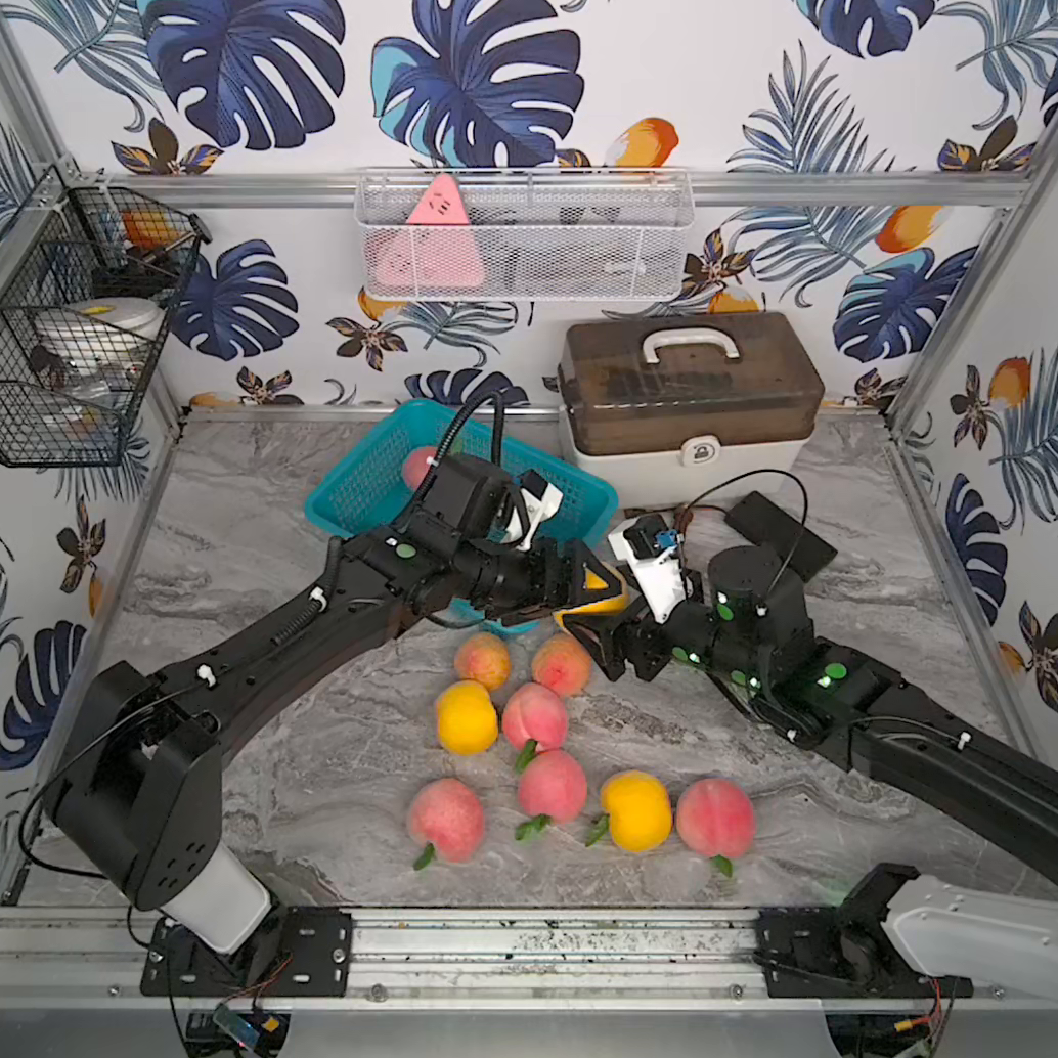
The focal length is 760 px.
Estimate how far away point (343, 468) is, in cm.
103.6
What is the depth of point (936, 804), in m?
0.52
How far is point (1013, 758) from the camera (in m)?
0.50
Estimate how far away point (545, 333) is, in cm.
116.1
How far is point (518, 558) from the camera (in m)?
0.72
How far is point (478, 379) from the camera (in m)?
1.24
